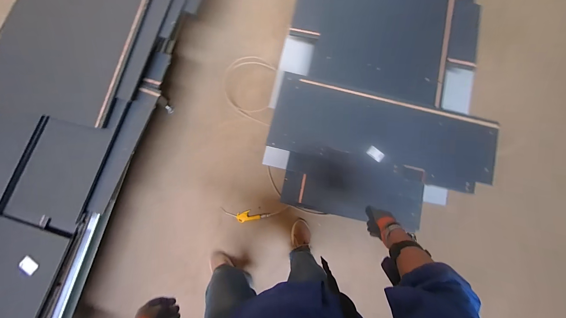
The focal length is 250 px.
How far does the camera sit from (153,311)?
56.4cm

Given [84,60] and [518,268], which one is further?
[84,60]

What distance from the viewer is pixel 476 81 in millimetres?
1858

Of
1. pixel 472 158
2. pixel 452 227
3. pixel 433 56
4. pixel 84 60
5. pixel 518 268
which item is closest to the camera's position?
pixel 472 158

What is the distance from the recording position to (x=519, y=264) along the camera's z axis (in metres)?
1.272

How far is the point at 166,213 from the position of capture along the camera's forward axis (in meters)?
1.455

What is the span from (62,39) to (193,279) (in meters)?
1.460

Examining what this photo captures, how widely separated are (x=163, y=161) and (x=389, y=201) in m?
1.257

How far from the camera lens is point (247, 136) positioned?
151.0cm

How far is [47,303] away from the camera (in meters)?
1.005

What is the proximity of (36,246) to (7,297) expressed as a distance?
191 millimetres

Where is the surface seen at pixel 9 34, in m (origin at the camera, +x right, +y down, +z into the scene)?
(-1.195, -0.545, 1.110)

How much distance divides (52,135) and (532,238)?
2210 mm

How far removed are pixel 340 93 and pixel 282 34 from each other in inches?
30.52

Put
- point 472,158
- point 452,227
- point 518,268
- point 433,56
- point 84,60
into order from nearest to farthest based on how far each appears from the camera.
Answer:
point 472,158
point 433,56
point 518,268
point 84,60
point 452,227

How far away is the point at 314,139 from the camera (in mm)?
1073

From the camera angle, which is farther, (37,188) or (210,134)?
(210,134)

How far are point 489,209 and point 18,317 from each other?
2.171 metres

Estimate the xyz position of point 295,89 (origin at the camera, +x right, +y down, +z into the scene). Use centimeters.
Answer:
(5.5, -29.8, 108.7)

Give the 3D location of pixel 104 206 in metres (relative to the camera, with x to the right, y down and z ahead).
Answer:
(-0.771, 0.206, 1.098)

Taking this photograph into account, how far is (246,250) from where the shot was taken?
1.397 m

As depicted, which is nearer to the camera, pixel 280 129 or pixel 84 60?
pixel 280 129

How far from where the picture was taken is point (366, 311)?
1.200 m
